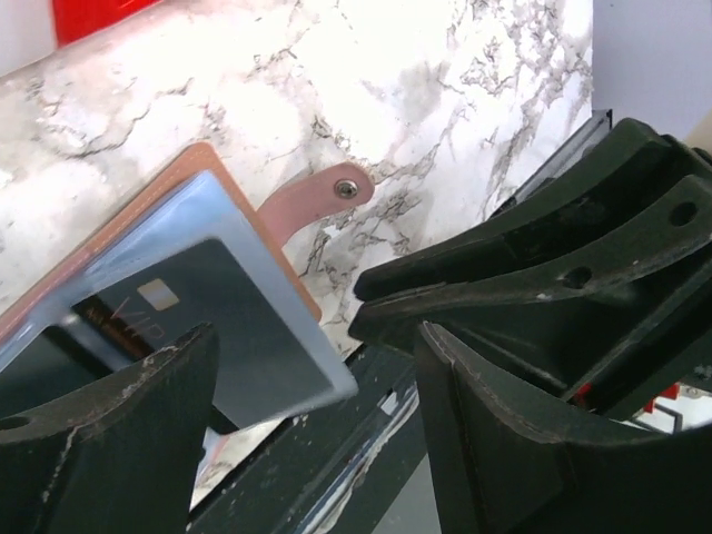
The distance between the lens and the point at (661, 347) is 16 centimetres.
The point at (186, 466) has a depth from the camera of 11 centimetres.
The image puts the point at (211, 255) at a depth of 17 centimetres.
The range from the camera to the point at (472, 319) is 17 centimetres.
Measured in 3D, the distance from the point at (211, 255) to the point at (99, 226) is 4 centimetres.
The Euclidean distance from the point at (186, 466) to the point at (472, 319) measures 10 centimetres.
The scene depth at the point at (99, 226) is 15 centimetres.
